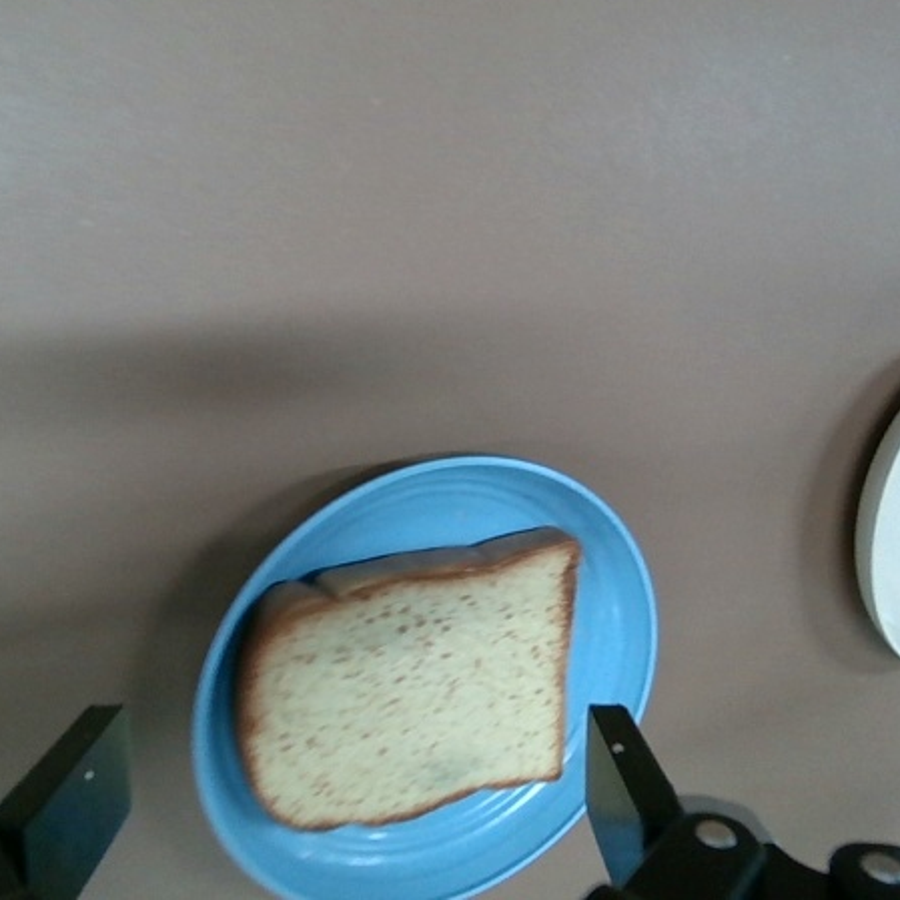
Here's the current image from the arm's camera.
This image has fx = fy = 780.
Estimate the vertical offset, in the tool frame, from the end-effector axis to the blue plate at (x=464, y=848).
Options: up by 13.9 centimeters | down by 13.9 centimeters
down by 13.9 centimeters

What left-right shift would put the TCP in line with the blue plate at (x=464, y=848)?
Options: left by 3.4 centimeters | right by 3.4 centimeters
right by 3.4 centimeters

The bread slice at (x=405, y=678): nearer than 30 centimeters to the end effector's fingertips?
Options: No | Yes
Yes

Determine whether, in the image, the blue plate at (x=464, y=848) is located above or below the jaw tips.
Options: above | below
below

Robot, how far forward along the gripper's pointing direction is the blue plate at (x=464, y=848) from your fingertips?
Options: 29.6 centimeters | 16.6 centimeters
16.6 centimeters

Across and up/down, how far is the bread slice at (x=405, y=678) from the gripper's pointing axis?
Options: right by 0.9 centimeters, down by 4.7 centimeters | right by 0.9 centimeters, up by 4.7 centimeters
right by 0.9 centimeters, down by 4.7 centimeters

